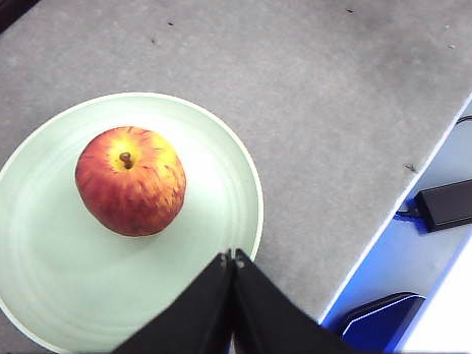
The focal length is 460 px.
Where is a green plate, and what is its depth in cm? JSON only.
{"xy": [77, 285], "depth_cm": 33.3}
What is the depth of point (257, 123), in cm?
38.4
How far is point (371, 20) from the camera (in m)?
0.42
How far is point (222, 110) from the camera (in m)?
0.39
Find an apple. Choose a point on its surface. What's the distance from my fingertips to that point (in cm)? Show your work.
Where the fingertips would meet: pixel (231, 264), depth ≈ 13.3 cm
Apple: pixel (129, 175), depth ≈ 29.5 cm
Forward = object depth - fingertip depth = 29.5 - 13.3 = 16.2 cm
Right of the fingertips ≈ -6.5 cm
Down from the fingertips ≈ -2.4 cm
Total distance = √(forward² + right² + down²) = √(16.2² + (-6.5)² + (-2.4)²) = 17.6 cm
